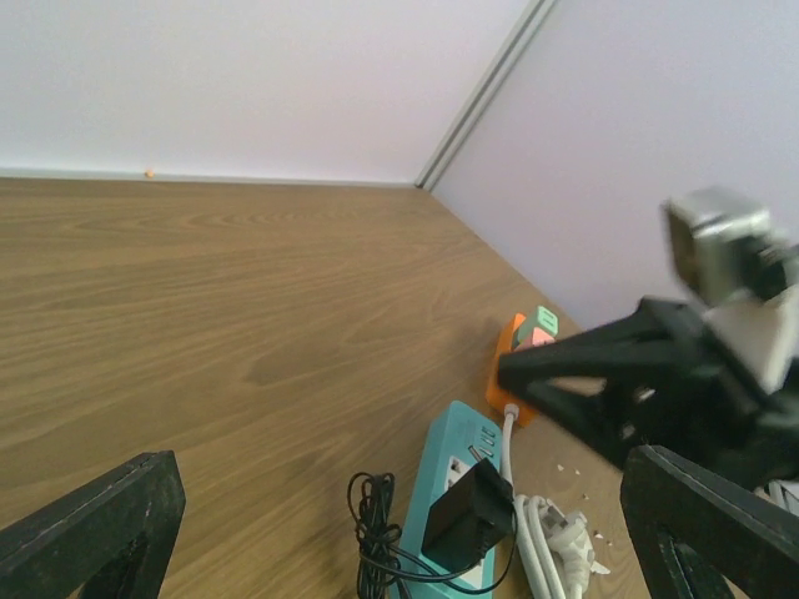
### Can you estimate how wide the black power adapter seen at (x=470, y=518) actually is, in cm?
Around 3.7cm across.

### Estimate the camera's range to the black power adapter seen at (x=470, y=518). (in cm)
It's roughly 24.8cm from the lens.

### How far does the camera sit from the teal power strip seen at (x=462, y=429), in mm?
About 366mm.

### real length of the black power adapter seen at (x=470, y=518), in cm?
Roughly 6.0cm.

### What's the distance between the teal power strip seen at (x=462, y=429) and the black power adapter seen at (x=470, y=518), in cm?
Around 12.0cm, point to point.

